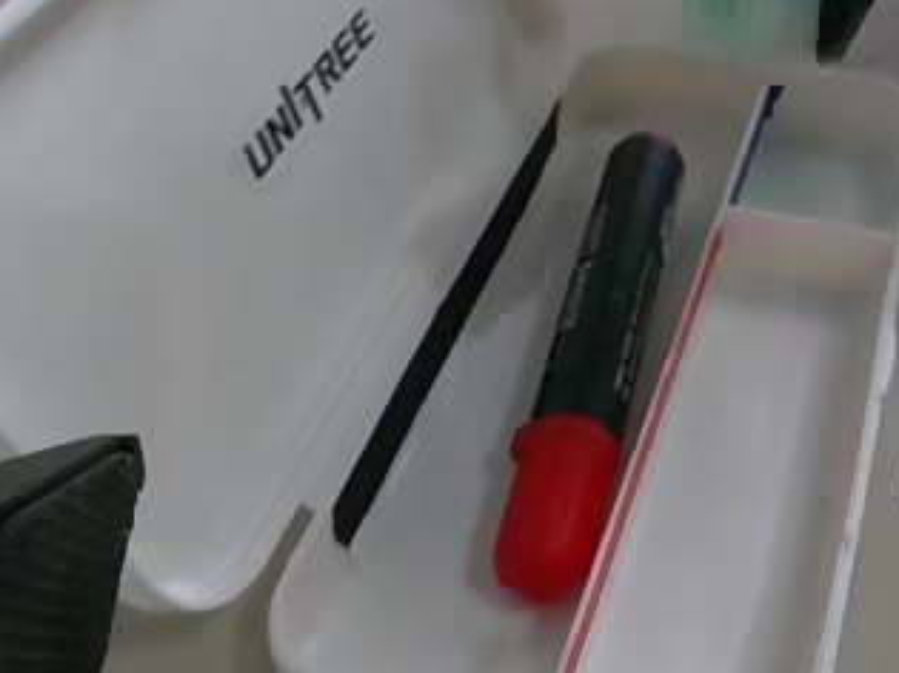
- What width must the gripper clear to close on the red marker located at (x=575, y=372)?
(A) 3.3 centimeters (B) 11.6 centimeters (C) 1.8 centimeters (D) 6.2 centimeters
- C
